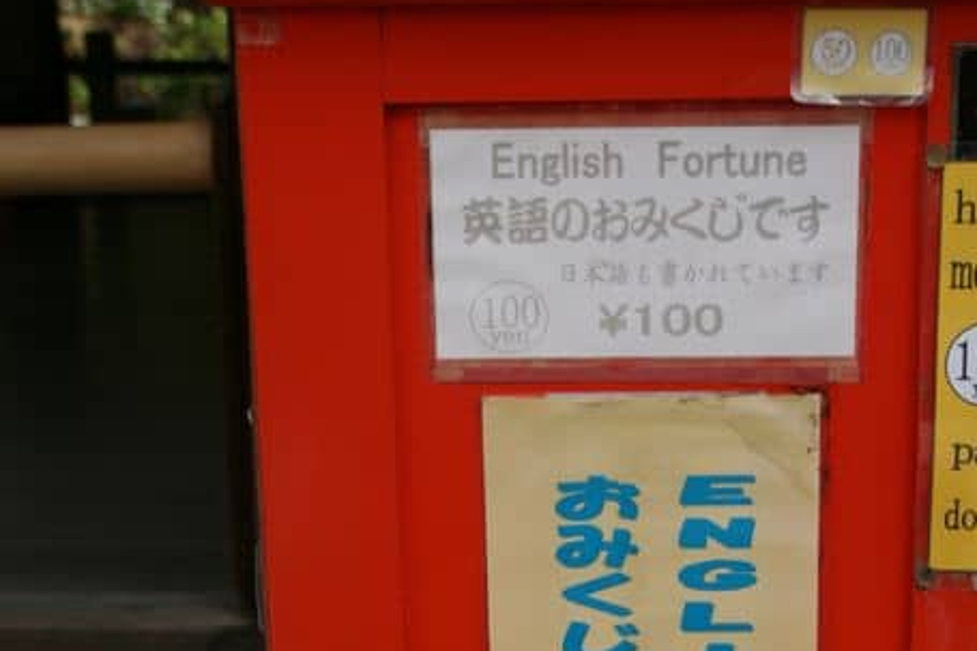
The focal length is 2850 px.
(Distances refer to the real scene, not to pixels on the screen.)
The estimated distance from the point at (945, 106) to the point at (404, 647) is 11.8 inches.
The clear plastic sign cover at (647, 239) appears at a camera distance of 43.2 inches.
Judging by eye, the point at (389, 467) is 44.3 inches from the camera.
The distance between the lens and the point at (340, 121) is 43.1 inches.
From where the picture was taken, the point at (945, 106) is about 42.6 inches away.
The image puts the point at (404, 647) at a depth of 45.1 inches.
